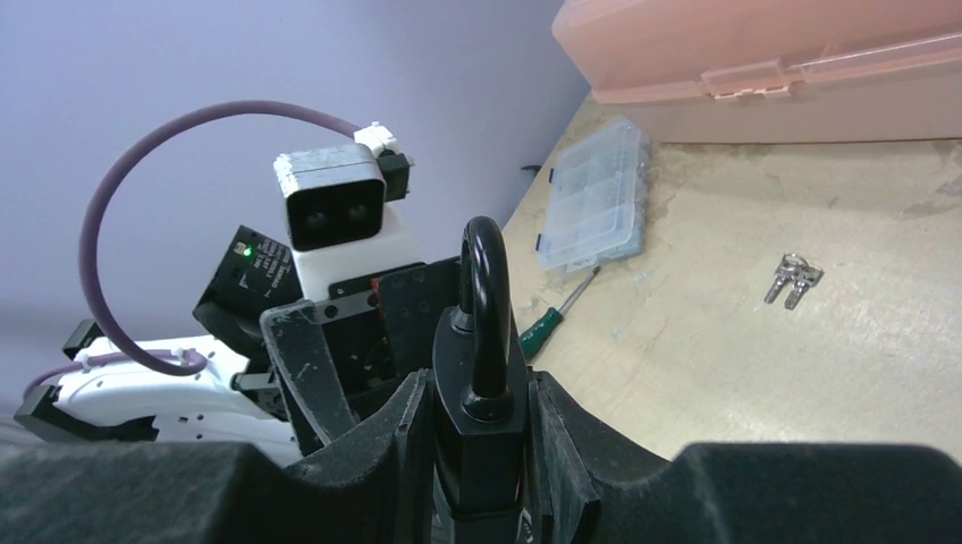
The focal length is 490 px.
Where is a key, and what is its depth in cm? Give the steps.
Position in the image: (810, 274)
Endpoints: (785, 301), (816, 268)
Span in pixels = √((816 − 785)² + (301 − 268)²) = 45 px
Real span ≈ 3.7 cm
Distance = focal length × real span / span in pixels = 490 × 3.7 / 45 = 40.3 cm
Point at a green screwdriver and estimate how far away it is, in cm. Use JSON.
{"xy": [532, 339], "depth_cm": 60.7}
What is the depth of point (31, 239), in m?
0.58
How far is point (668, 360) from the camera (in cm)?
47.3
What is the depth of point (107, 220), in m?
0.61
